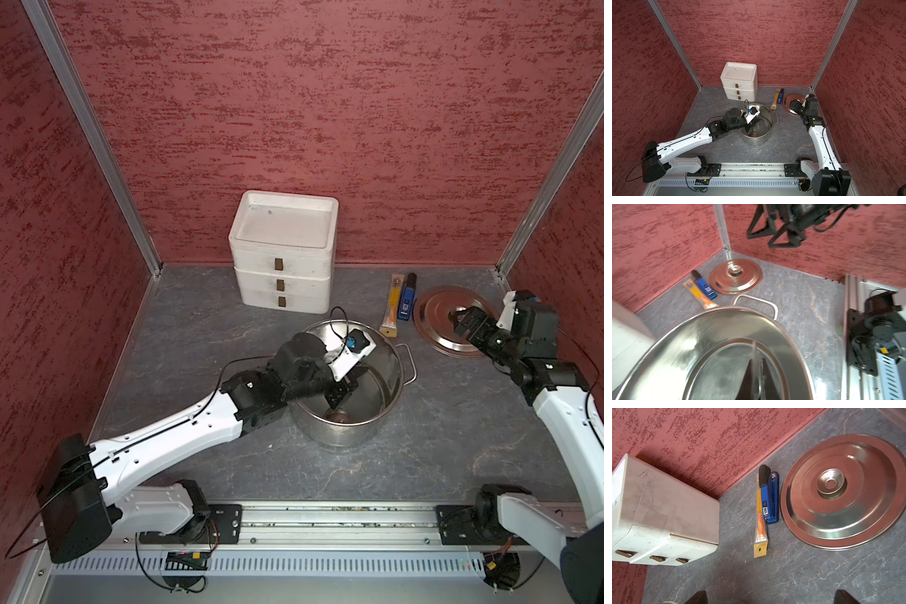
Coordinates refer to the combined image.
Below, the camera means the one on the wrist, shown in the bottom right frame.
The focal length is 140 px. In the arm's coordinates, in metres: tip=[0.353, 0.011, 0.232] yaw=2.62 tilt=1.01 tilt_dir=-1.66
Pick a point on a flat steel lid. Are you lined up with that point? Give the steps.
Flat steel lid: at (845, 491)
Going straight down, the gripper lands at: (833, 590)
Offset right in the image ≈ 0.056 m
Offset up in the image ≈ 0.176 m
Image right, in the arm's axes = (cos(yaw), sin(yaw)) = (cos(2.62), sin(2.62)) = (-0.867, 0.498)
Image up, in the arm's axes = (-sin(yaw), cos(yaw)) = (-0.498, -0.867)
Move = offset right * image right + offset up * image up = 0.056 * (-0.867, 0.498) + 0.176 * (-0.498, -0.867) = (-0.136, -0.125) m
Goal = tip + move = (0.353, 0.011) + (-0.136, -0.125) = (0.217, -0.114) m
Distance to move = sqrt((-0.136)^2 + (-0.125)^2) = 0.185 m
Lined up (within 0.02 m)? 0.185 >= 0.02, so no
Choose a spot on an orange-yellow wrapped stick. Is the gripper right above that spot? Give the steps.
Orange-yellow wrapped stick: at (759, 519)
Going straight down, the gripper lands at: (833, 590)
Offset right in the image ≈ -0.160 m
Offset up in the image ≈ 0.165 m
Image right, in the arm's axes = (cos(yaw), sin(yaw)) = (cos(2.62), sin(2.62)) = (-0.867, 0.498)
Image up, in the arm's axes = (-sin(yaw), cos(yaw)) = (-0.498, -0.867)
Move = offset right * image right + offset up * image up = -0.160 * (-0.867, 0.498) + 0.165 * (-0.498, -0.867) = (0.057, -0.223) m
Goal = tip + move = (0.353, 0.011) + (0.057, -0.223) = (0.410, -0.212) m
Distance to move = sqrt(0.057^2 + (-0.223)^2) = 0.230 m
Lined up (within 0.02 m)? 0.230 >= 0.02, so no
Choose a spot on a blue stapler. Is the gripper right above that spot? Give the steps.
Blue stapler: at (771, 496)
Going straight down, the gripper lands at: (833, 590)
Offset right in the image ≈ -0.113 m
Offset up in the image ≈ 0.209 m
Image right, in the arm's axes = (cos(yaw), sin(yaw)) = (cos(2.62), sin(2.62)) = (-0.867, 0.498)
Image up, in the arm's axes = (-sin(yaw), cos(yaw)) = (-0.498, -0.867)
Move = offset right * image right + offset up * image up = -0.113 * (-0.867, 0.498) + 0.209 * (-0.498, -0.867) = (-0.006, -0.237) m
Goal = tip + move = (0.353, 0.011) + (-0.006, -0.237) = (0.347, -0.226) m
Distance to move = sqrt((-0.006)^2 + (-0.237)^2) = 0.237 m
Lined up (within 0.02 m)? 0.237 >= 0.02, so no
